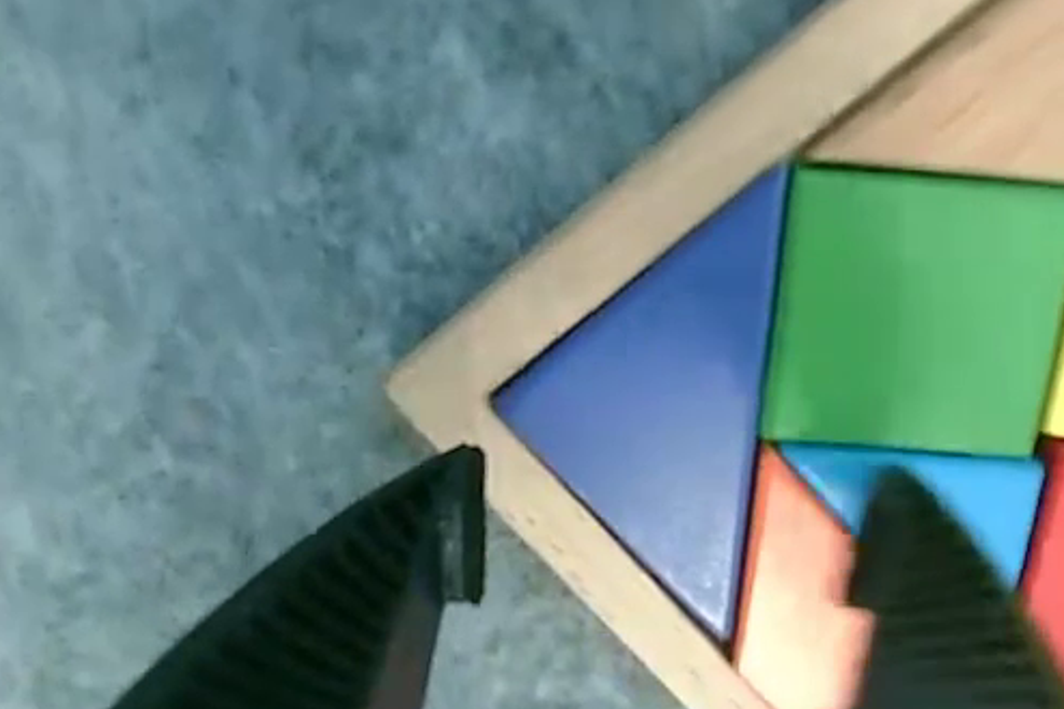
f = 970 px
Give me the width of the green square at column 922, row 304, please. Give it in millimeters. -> 35 millimeters.
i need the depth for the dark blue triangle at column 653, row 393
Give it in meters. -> 0.125 meters.
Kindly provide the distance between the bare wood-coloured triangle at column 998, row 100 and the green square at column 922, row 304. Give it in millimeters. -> 26 millimeters.
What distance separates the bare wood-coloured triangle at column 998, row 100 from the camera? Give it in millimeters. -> 114 millimeters.
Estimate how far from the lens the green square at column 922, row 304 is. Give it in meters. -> 0.120 meters.
